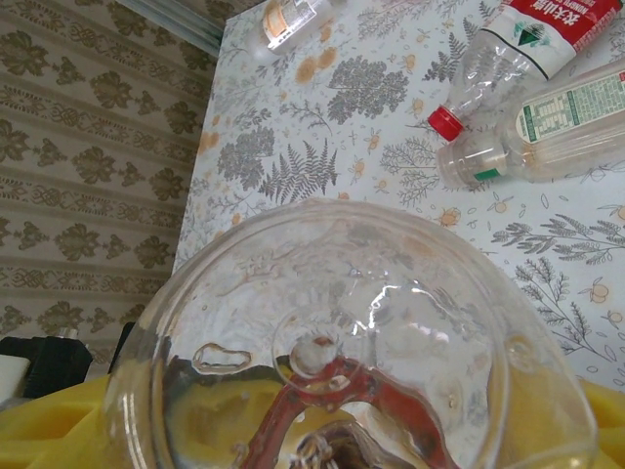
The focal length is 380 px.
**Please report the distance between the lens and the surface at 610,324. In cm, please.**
~27.3 cm

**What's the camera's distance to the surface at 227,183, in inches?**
~25.8 in

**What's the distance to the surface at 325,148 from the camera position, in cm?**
~50.3 cm

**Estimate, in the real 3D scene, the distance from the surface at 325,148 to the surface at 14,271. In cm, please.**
~54.8 cm

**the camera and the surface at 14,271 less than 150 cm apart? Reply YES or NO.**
YES

